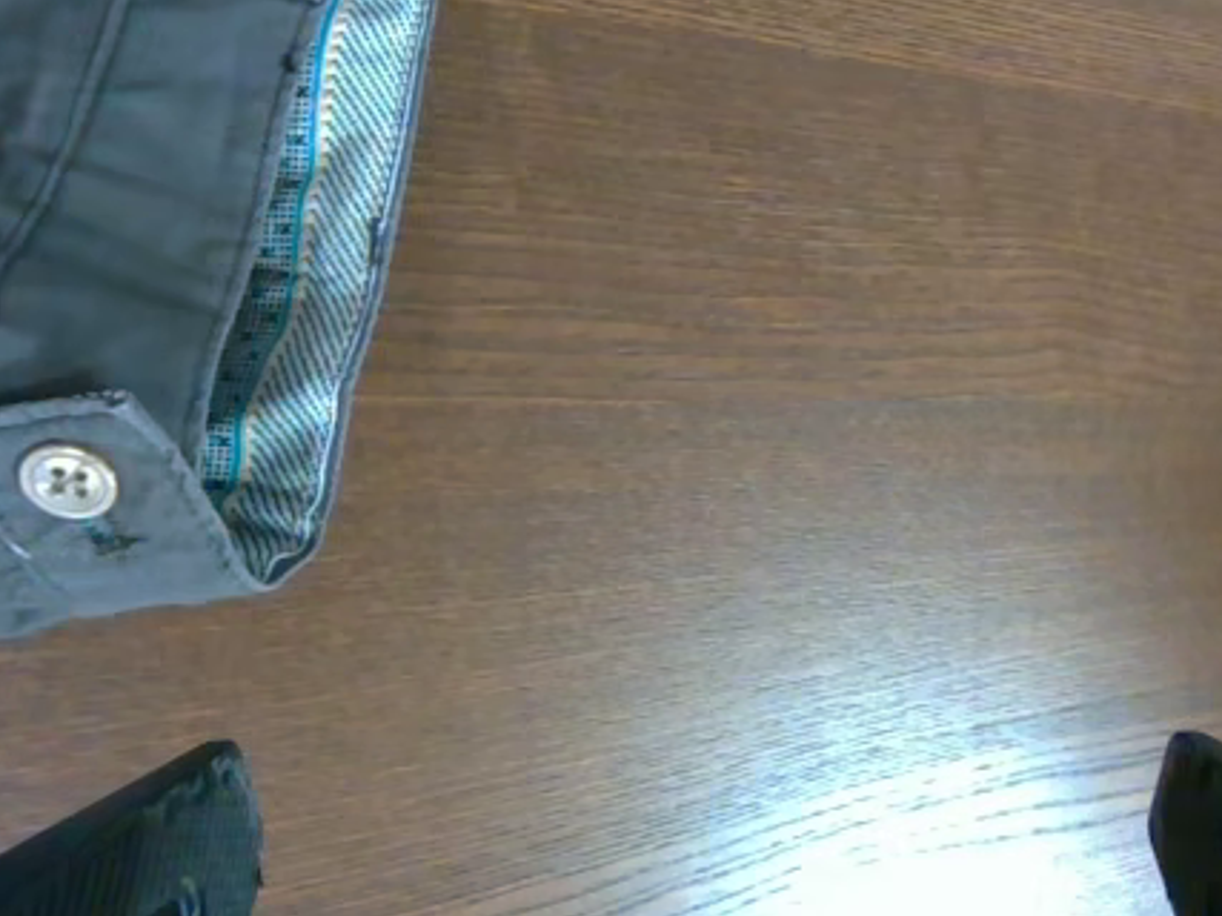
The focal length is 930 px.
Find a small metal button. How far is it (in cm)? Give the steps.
Pixel: (64, 473)
Edge pixels: (21, 482), (115, 482)
Span in pixels = 115 - 21 = 94 px
Physical span ≈ 1.5 cm
Distance from the camera = focal length * physical span / span in pixels = 930 * 1.5 / 94 = 14.8 cm
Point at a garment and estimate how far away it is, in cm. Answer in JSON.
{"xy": [110, 115], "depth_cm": 18.3}
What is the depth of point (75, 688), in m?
0.21
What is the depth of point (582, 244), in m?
0.26
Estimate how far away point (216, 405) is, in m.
0.19
